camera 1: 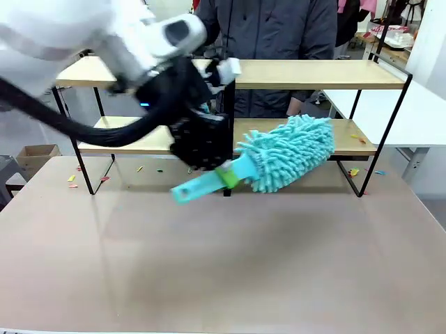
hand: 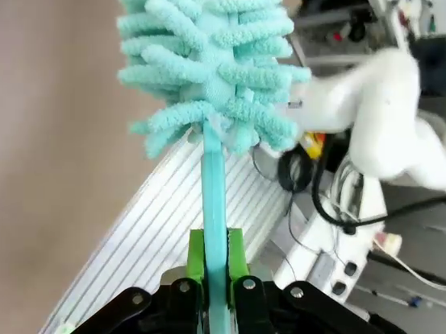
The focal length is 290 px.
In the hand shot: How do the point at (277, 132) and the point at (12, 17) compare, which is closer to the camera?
The point at (277, 132), I think.
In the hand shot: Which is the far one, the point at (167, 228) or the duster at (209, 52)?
The point at (167, 228) is the more distant one.
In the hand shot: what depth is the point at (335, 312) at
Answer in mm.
Around 89 millimeters.
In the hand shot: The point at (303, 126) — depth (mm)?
608 millimeters or so.
